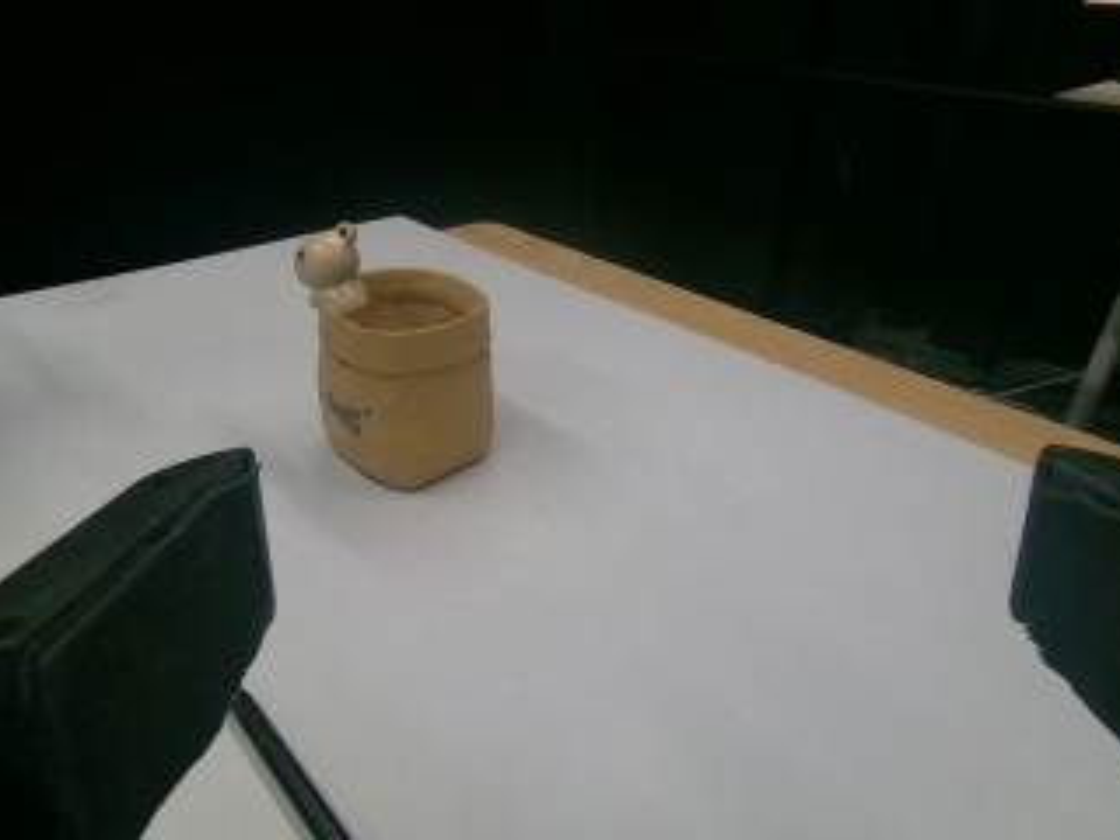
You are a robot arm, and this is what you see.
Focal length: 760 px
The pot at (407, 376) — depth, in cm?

Depth: 31.2cm.

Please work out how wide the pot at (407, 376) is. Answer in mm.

I'd say 74mm.

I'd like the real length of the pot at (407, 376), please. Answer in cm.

Maybe 10.5cm.

